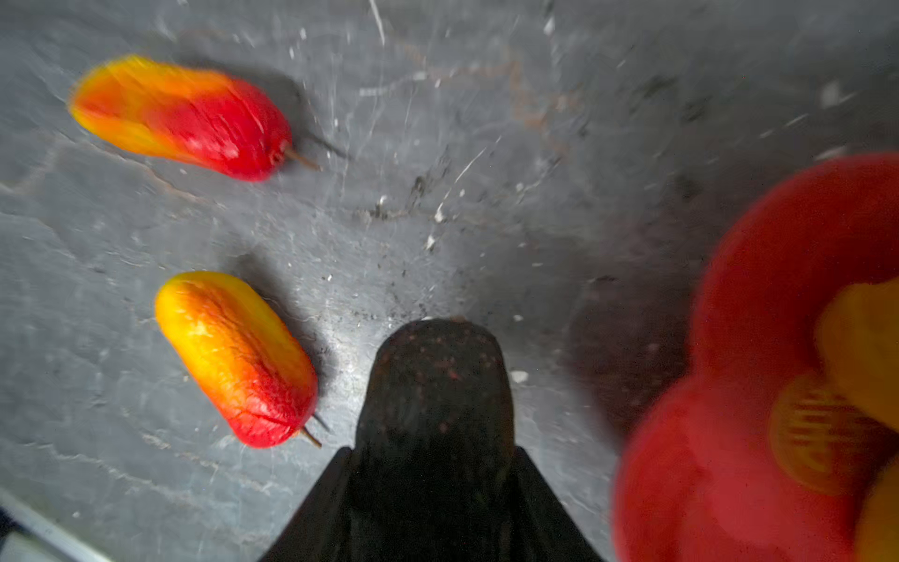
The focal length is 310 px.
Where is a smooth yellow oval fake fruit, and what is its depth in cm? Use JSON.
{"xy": [248, 364], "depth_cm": 12.7}
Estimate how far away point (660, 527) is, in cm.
13.5
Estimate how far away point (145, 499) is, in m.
0.168
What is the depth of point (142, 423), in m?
0.164
